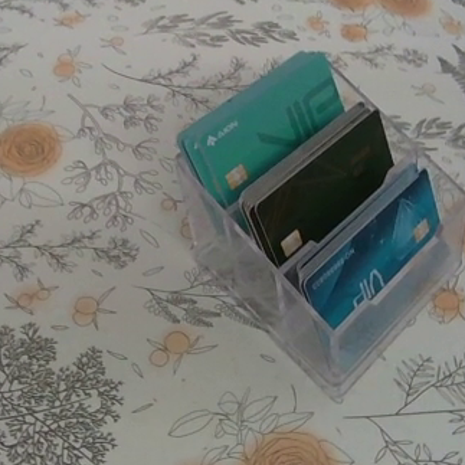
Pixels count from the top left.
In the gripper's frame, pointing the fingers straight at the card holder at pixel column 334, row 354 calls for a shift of 59 mm to the right and 99 mm down.
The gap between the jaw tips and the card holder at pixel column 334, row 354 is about 161 mm.
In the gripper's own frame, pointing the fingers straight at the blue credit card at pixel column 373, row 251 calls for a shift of 80 mm to the right and 69 mm down.
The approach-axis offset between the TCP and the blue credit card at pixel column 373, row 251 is 146 mm.
